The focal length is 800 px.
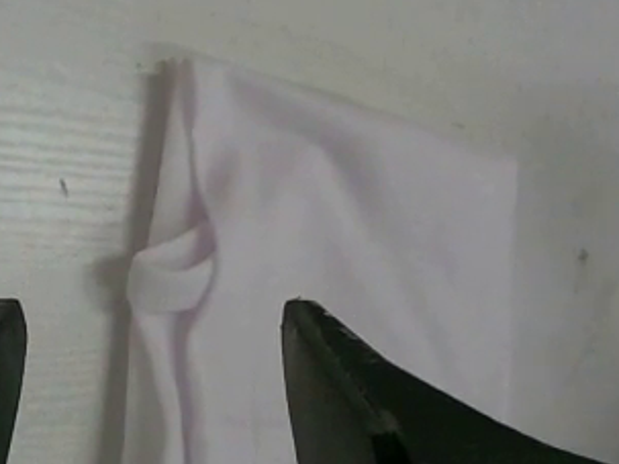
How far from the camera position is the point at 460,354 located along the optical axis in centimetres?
35.9

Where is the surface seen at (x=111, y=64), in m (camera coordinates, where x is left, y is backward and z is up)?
(0.064, -0.251, 0.054)

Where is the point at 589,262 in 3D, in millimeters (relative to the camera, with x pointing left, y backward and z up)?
(-145, -449, -16)

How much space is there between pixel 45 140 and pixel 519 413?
0.264 metres

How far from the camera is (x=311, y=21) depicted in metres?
0.318

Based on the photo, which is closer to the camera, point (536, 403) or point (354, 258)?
point (354, 258)

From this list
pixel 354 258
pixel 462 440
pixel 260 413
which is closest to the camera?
pixel 462 440

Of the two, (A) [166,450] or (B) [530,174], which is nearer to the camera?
(A) [166,450]

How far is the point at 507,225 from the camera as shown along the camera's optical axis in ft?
1.259

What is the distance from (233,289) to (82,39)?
0.321 ft

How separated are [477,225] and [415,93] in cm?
6.4

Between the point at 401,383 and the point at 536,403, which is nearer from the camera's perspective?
the point at 401,383

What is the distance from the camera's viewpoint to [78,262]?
23.7 cm

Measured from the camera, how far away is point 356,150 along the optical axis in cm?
30.9

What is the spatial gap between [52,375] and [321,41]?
0.558ft

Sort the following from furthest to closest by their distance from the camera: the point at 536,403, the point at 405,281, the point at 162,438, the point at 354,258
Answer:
the point at 536,403
the point at 405,281
the point at 354,258
the point at 162,438

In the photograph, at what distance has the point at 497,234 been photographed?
1.242 ft

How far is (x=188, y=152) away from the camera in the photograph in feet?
0.880

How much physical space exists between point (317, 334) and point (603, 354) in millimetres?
367

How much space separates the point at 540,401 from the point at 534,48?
17.7 centimetres

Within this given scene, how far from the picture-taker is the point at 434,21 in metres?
0.373

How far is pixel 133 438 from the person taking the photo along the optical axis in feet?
0.797

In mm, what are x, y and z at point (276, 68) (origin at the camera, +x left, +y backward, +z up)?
(13, -303, 62)
